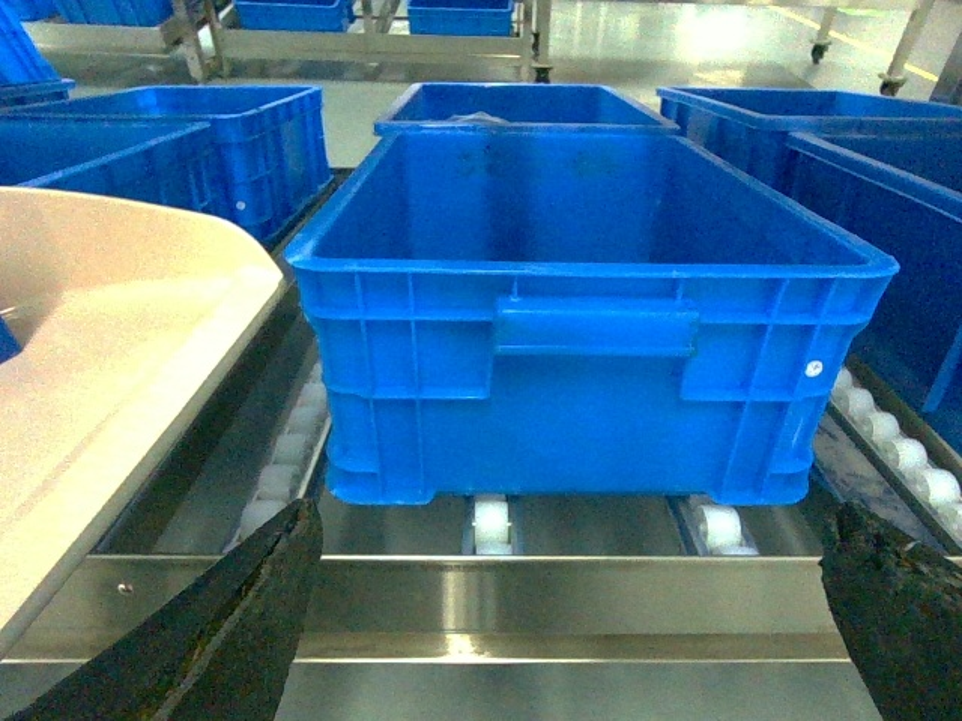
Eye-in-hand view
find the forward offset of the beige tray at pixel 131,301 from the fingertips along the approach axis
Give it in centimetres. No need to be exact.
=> 18 centimetres
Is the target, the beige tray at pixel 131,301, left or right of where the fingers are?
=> left
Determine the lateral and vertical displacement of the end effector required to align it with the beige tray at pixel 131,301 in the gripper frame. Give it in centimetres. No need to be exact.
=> 18 centimetres to the left, then 4 centimetres down
